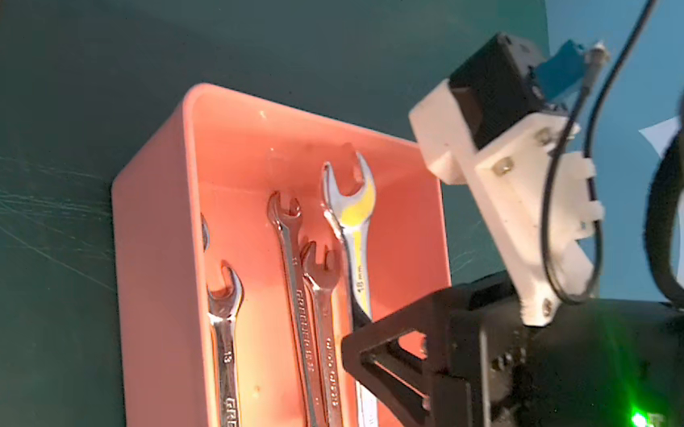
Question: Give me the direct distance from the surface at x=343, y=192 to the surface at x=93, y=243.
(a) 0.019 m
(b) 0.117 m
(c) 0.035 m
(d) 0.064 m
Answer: b

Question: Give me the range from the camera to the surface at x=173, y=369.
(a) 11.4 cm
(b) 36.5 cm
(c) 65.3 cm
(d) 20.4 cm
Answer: d

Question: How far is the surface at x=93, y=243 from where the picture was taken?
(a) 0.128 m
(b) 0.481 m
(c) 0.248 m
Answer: c

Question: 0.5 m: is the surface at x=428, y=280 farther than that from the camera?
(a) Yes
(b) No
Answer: b

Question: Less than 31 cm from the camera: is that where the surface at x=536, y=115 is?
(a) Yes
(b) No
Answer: a

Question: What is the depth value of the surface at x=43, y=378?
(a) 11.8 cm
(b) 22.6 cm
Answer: b

